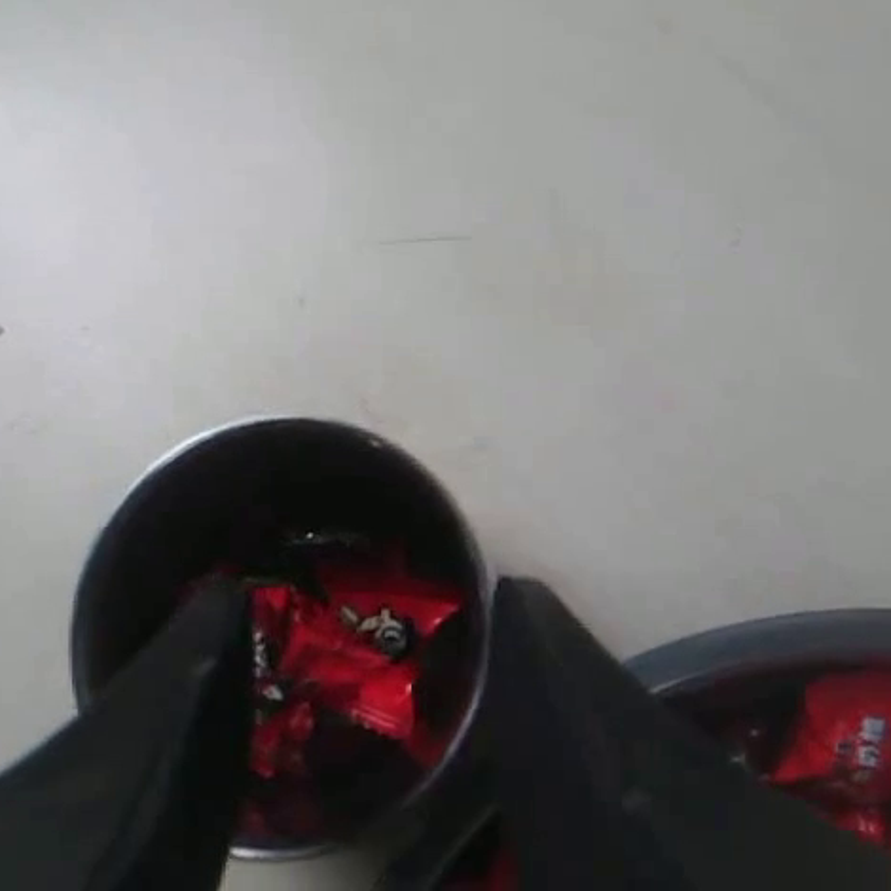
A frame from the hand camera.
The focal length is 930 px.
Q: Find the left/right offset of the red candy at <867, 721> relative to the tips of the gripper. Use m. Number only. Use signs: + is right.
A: 0.093
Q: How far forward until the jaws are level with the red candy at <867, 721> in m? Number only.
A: 0.043
